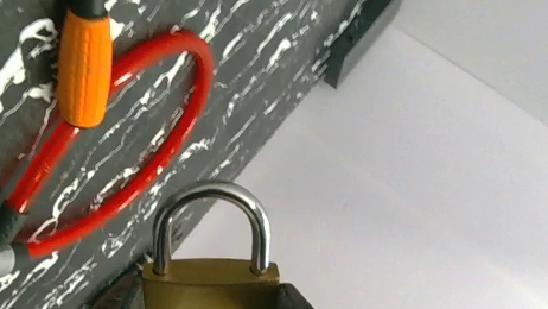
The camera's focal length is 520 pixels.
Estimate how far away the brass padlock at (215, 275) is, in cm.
14.1
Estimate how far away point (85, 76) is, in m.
0.26
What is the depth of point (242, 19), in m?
0.42
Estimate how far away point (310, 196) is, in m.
0.79
